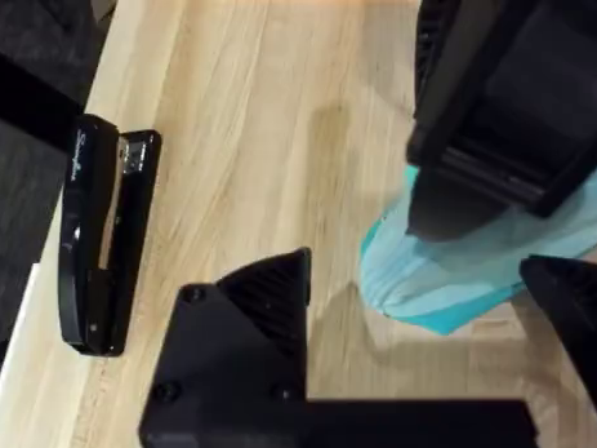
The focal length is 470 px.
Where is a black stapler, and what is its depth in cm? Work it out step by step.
Location: (102, 233)
Opposite edges: (78, 352), (118, 131)
Span in the image = √((118 - 78)² + (352 - 131)²) = 225 px
Real span ≈ 16.9 cm
Distance from the camera = focal length × real span / span in the image = 470 × 16.9 / 225 = 35.3 cm
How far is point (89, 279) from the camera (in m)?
0.340
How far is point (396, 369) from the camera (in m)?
0.280
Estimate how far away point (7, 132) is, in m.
1.919
